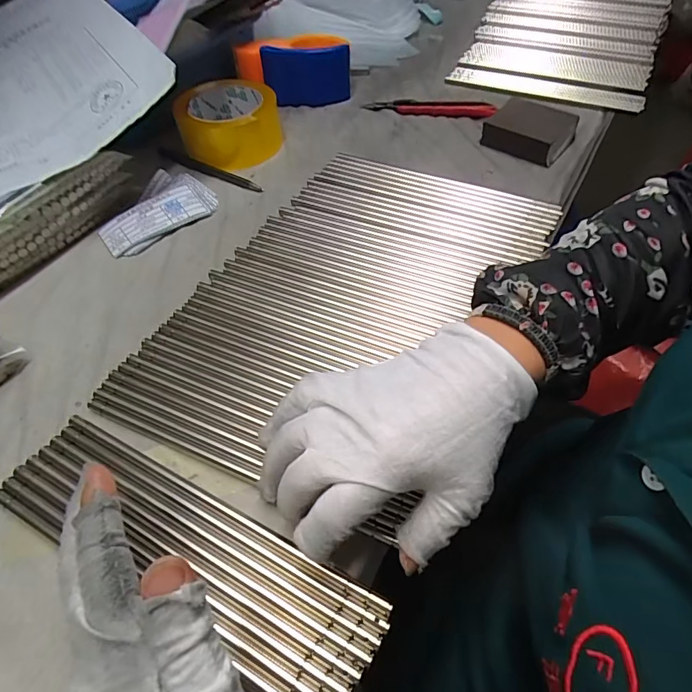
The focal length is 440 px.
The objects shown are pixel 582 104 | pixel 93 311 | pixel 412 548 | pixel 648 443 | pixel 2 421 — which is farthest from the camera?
pixel 582 104

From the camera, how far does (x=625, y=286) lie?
23.6cm

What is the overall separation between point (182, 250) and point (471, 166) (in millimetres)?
295

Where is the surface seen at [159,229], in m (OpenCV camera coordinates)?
(-0.170, -0.106, 0.399)

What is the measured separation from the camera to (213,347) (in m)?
0.321

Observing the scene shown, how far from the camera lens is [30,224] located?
0.357m

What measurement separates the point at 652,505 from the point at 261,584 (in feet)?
0.604

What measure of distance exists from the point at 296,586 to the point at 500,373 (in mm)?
152

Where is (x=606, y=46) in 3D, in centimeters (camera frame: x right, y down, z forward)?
(35.0, -40.2, 58.9)

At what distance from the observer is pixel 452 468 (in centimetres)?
20.5

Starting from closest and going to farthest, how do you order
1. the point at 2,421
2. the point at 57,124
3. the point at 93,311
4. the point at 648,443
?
the point at 648,443
the point at 2,421
the point at 93,311
the point at 57,124

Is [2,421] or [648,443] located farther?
[2,421]

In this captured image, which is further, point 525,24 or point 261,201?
point 525,24

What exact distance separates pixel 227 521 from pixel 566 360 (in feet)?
0.672

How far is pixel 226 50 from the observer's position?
1.712 ft

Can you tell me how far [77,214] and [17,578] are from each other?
0.294 m

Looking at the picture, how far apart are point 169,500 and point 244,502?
1.70 inches

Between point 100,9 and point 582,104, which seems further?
point 582,104

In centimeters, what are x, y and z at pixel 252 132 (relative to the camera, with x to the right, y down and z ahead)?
(-9.5, -21.8, 44.8)

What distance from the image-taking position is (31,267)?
37.6 cm

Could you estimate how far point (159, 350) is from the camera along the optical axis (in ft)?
1.051

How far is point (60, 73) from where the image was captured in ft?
1.385

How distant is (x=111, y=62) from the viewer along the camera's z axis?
1.303 ft
